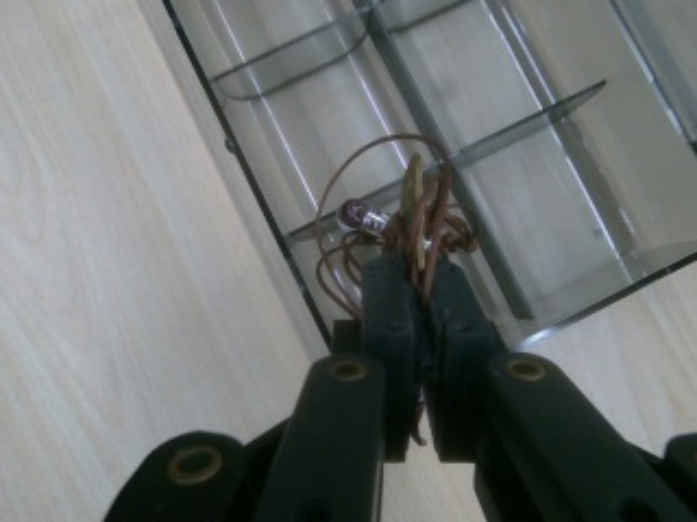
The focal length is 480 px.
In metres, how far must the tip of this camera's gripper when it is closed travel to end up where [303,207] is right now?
0.079

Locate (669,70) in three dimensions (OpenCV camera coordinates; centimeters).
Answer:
(12.6, -7.5, 18.0)

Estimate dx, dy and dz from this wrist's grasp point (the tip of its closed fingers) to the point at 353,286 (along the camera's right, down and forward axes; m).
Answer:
(-0.010, 0.003, 0.063)

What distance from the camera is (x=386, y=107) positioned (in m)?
0.181

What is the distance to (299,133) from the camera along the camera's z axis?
0.182 m

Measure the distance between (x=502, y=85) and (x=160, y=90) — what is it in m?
0.133

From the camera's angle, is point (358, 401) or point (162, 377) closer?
point (358, 401)

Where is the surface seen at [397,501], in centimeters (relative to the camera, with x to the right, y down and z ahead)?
(1.8, 8.9, 17.3)

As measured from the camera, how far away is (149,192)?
183mm

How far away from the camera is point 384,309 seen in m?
0.086

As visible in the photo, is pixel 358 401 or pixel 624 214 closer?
pixel 358 401

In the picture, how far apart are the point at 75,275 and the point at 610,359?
0.674 ft

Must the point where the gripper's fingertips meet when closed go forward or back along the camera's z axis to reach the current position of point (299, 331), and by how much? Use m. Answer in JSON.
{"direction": "forward", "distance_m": 0.066}

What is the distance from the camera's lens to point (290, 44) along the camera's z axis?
179 millimetres

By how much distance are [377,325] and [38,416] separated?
0.162 metres

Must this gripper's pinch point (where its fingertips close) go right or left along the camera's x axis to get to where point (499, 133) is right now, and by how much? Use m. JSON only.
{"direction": "right", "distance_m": 0.040}

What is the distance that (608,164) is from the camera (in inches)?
7.01

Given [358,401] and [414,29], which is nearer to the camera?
[358,401]

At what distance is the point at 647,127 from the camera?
0.179m

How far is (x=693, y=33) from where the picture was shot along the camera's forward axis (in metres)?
0.181

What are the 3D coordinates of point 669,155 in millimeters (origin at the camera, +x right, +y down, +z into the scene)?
(124, -41, 178)

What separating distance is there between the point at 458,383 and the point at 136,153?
0.522ft

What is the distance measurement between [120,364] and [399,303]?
135mm

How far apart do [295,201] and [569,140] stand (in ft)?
0.354

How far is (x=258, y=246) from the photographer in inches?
7.12
